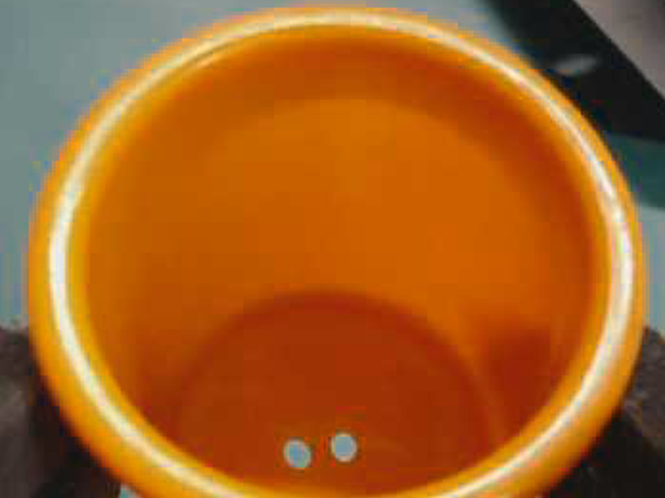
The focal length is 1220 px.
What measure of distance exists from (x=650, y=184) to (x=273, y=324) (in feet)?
0.592

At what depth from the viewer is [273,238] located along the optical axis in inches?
6.06

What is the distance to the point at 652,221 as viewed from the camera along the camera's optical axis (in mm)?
313

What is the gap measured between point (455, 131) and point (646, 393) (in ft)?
0.125

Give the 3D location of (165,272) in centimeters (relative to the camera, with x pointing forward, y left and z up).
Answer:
(14.3, 2.0, -0.3)

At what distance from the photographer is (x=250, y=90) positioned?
133mm

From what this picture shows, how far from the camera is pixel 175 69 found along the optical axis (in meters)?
0.126

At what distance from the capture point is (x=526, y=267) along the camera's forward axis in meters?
0.136

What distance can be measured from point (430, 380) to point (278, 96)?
47 millimetres

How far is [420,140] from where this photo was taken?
13.9cm

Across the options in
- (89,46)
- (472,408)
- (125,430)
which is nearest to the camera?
(125,430)

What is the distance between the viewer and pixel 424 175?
0.468ft

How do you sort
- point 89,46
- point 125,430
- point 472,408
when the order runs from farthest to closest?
1. point 89,46
2. point 472,408
3. point 125,430

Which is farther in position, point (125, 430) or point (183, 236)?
point (183, 236)

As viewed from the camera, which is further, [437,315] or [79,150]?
[437,315]

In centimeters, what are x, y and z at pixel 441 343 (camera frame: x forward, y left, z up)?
(15.8, -1.4, -1.2)

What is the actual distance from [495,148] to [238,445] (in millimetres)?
59

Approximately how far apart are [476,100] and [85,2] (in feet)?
0.723

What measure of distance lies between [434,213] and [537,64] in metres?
0.193

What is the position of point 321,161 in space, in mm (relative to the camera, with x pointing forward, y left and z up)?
(145, 1, 10)

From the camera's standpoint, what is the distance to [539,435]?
104mm

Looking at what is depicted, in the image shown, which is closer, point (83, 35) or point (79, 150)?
point (79, 150)

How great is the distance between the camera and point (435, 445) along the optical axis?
16.3 centimetres
